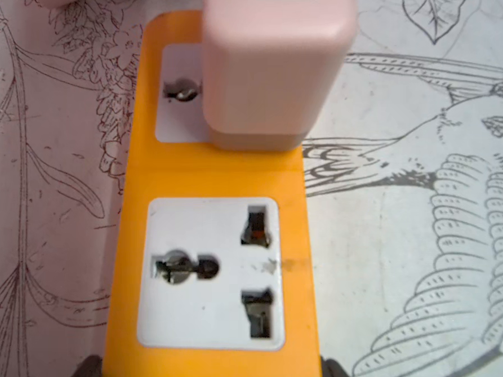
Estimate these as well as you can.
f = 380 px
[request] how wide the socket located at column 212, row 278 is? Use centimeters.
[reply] 3.2 centimetres
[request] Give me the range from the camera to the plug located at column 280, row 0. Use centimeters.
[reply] 6.2 centimetres
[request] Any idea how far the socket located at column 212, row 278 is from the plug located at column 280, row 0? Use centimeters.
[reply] 5.8 centimetres
